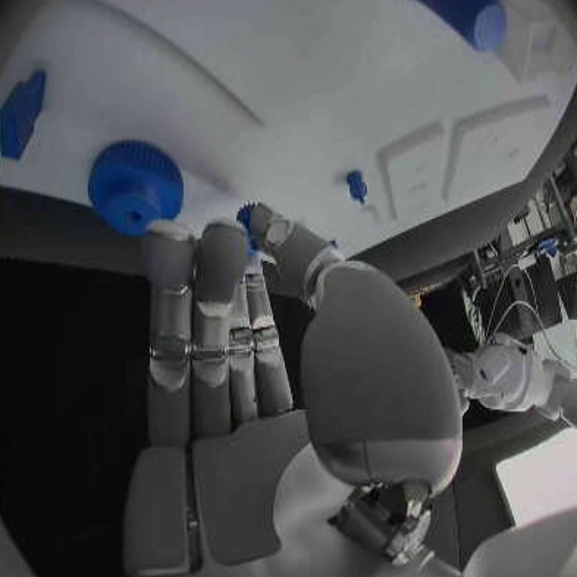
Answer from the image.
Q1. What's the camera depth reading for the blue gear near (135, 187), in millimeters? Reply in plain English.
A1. Estimated at 84 millimeters.

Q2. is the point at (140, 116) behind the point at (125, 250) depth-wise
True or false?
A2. False.

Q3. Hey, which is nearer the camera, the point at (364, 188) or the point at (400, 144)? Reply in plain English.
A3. The point at (400, 144), it seems.

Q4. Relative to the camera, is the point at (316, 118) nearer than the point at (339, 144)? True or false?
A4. True.

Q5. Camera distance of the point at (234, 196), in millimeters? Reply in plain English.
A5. Maybe 140 millimeters.

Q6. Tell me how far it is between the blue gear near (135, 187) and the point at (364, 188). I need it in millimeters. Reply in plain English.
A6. It comes to 153 millimeters.

